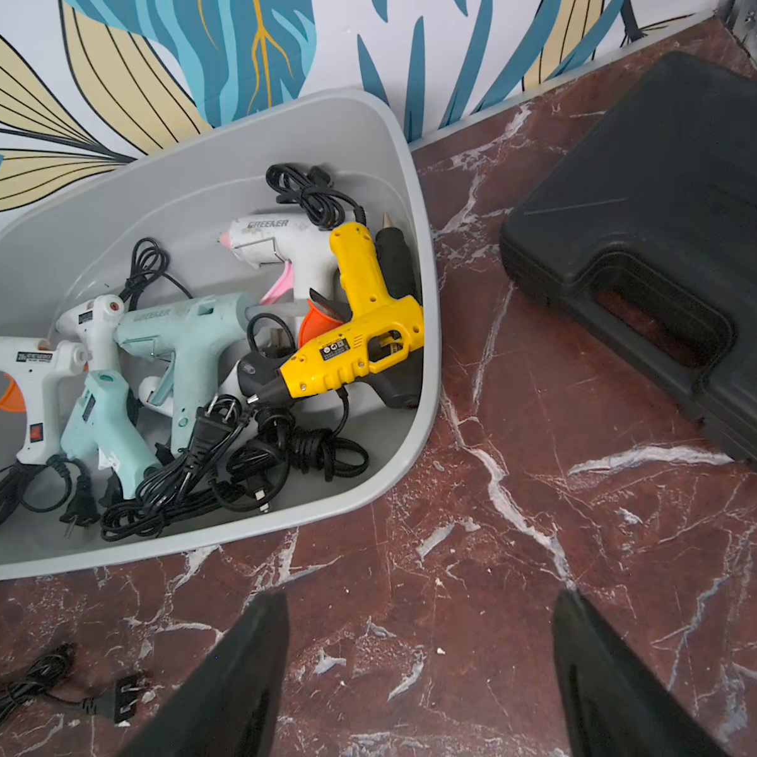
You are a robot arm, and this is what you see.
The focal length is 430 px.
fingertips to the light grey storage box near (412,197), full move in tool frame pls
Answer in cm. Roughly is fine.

1 cm to the left, 6 cm up and 26 cm forward.

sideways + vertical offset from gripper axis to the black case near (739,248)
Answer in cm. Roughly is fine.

19 cm to the right and 4 cm up.

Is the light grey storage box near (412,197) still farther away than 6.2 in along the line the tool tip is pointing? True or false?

True.

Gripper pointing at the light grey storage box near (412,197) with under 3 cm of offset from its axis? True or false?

False.

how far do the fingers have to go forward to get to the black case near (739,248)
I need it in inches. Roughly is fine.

8 in.

